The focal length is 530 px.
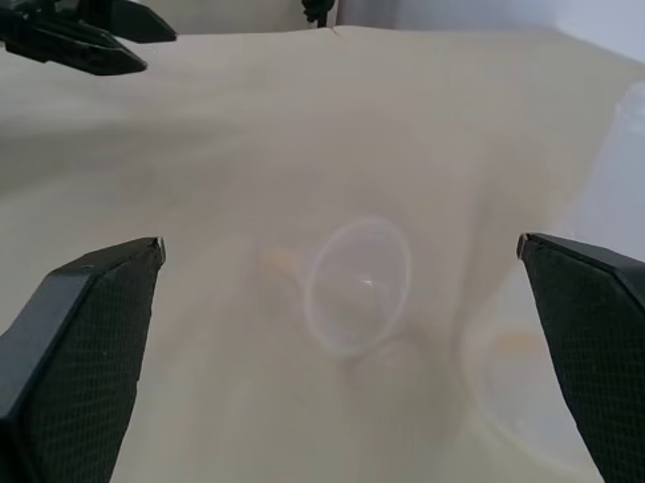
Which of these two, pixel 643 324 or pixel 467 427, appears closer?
pixel 643 324

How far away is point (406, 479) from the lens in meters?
0.189

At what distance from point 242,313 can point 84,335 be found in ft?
0.577

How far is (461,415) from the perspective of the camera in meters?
0.213

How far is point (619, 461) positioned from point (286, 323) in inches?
7.04

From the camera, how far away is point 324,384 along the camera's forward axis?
21.9cm

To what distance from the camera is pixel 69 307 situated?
67 millimetres

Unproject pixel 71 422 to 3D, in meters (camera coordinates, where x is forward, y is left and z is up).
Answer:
(0.065, 0.031, -0.022)

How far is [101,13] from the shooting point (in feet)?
1.144

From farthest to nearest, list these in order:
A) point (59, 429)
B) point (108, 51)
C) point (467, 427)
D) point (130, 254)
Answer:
point (108, 51), point (467, 427), point (130, 254), point (59, 429)

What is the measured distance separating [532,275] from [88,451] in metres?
0.081

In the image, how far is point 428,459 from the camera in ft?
0.645

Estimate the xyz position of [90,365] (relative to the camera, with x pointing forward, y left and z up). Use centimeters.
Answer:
(6.9, 3.1, -1.6)

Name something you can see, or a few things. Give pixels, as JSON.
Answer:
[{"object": "funnel", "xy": [358, 284]}]

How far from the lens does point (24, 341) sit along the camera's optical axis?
62mm

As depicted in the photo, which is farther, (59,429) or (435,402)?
(435,402)

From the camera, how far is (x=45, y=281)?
0.073 metres
